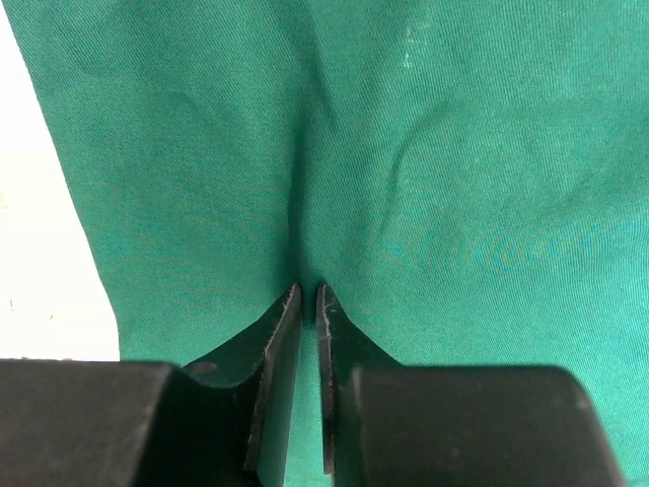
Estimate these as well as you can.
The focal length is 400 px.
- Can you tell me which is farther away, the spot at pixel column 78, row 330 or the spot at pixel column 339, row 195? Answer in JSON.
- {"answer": "spot at pixel column 78, row 330"}
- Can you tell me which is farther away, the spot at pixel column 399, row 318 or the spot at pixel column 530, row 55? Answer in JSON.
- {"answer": "spot at pixel column 399, row 318"}
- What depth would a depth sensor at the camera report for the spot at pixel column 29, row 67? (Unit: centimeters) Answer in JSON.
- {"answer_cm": 12}
